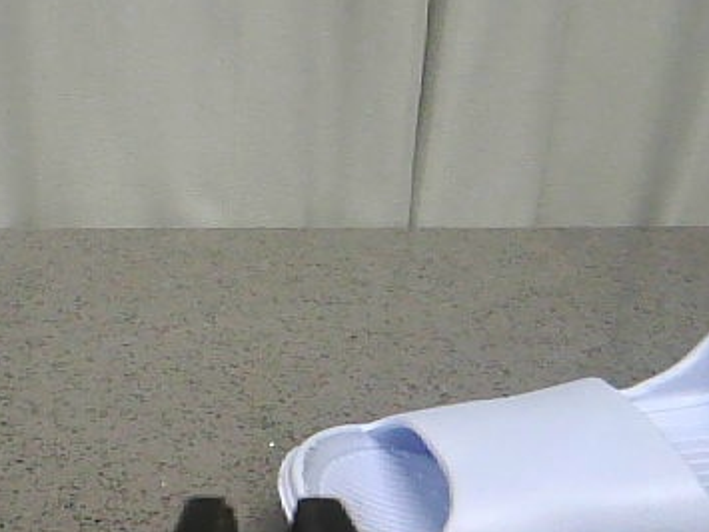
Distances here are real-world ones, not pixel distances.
how far away is the point at x=284, y=25 from the point at x=588, y=321
Roughly is fine. Don't use digits. twenty-five centimetres
Does the point at x=182, y=407 sit beyond the 71 centimetres mark from the camera? Return a boolean. false
With the point at x=284, y=25 as zero, what's the depth of the point at x=478, y=217? Roughly is fine. Don't use digits. nine centimetres
How far is the point at x=478, y=217 from the point at x=522, y=155? Roughly is fine. Don't use digits. five centimetres
Distance of the point at x=628, y=245 from the lens? Roughly is fine. Don't use digits. sixty-nine centimetres
Say which is more distant from the camera: the point at x=522, y=155 or the point at x=588, y=321. the point at x=522, y=155
Please report the distance between the lens and the point at x=630, y=139. Roughly is fine. Don't use digits. seventy-one centimetres
